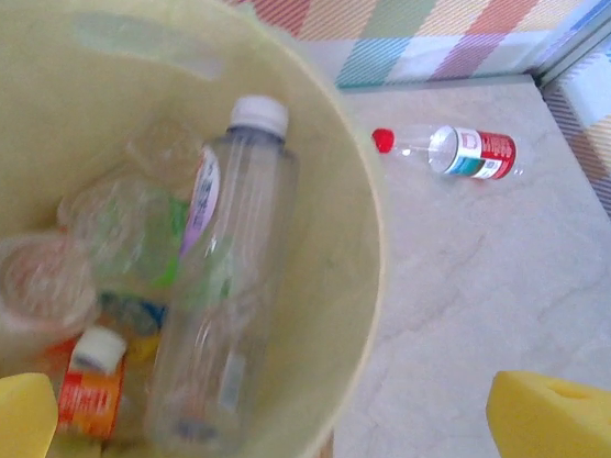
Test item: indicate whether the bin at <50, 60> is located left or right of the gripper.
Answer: Left.
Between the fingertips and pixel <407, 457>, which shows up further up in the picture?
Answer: The fingertips.
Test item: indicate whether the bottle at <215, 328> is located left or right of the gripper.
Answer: Left.
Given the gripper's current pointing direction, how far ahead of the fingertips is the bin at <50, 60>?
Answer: 0.203 metres.
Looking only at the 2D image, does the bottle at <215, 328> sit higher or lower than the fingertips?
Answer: Higher.
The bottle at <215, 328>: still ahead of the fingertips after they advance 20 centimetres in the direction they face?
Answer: No.
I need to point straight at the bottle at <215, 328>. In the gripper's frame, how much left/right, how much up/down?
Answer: Left: 0.026 metres, then down: 0.066 metres.
